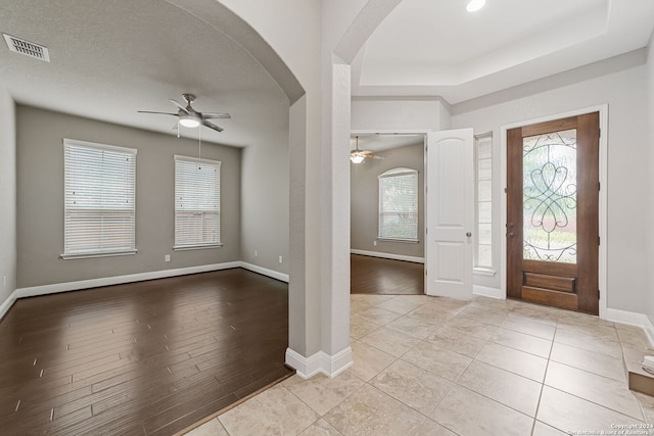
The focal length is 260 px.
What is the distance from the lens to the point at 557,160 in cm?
333

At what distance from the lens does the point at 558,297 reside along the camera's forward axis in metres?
3.30

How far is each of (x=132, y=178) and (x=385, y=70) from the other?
4.78m

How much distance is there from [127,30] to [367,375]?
3.50m

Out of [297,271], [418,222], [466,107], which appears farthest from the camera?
[418,222]

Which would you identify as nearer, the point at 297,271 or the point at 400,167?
the point at 297,271

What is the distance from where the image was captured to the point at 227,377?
1.98 m

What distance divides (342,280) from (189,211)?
4.72 metres

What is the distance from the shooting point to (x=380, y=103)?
3.88m

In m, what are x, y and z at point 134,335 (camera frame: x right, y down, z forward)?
(-2.00, 1.22, 2.71)

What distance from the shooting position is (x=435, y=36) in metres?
2.98

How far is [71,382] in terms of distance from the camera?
1938 millimetres

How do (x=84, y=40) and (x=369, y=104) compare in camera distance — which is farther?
(x=369, y=104)

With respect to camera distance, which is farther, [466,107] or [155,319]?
[466,107]

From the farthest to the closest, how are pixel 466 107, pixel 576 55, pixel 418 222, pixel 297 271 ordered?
pixel 418 222
pixel 466 107
pixel 576 55
pixel 297 271

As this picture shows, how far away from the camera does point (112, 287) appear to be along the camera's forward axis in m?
4.48

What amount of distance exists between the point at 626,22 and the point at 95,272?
24.9 feet

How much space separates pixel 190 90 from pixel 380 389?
3.89 metres

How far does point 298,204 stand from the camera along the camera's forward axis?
78.2 inches

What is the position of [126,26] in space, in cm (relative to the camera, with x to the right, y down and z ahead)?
(-172, -165, 224)

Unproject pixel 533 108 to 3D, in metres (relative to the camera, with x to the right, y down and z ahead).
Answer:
(2.74, -1.45, 3.45)

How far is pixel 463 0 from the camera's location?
8.00 ft

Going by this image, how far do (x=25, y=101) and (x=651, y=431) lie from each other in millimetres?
7099
